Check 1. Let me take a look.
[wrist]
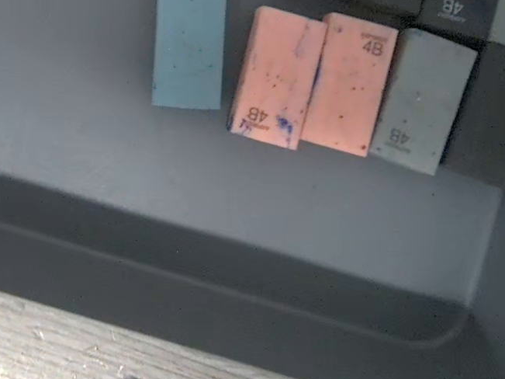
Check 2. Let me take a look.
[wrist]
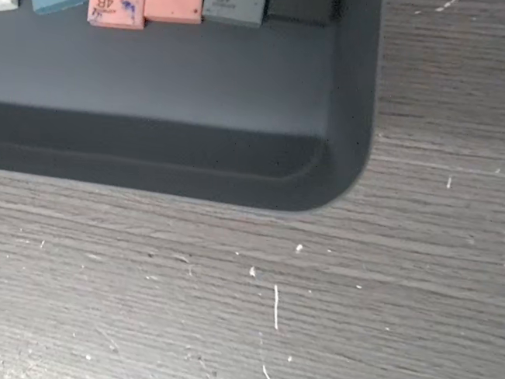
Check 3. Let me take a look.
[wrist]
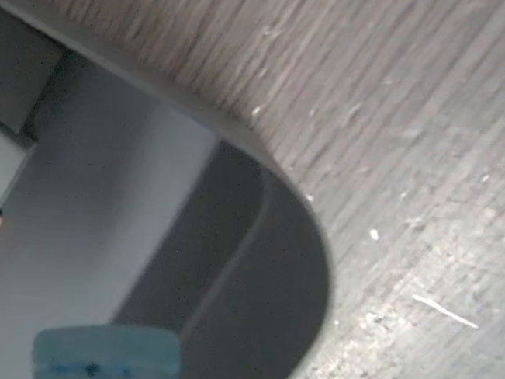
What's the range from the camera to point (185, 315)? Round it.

16cm

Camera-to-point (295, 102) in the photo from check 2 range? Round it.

23cm

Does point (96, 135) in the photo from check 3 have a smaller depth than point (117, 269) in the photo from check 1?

Yes

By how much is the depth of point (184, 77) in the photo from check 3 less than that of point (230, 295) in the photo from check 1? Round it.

8cm

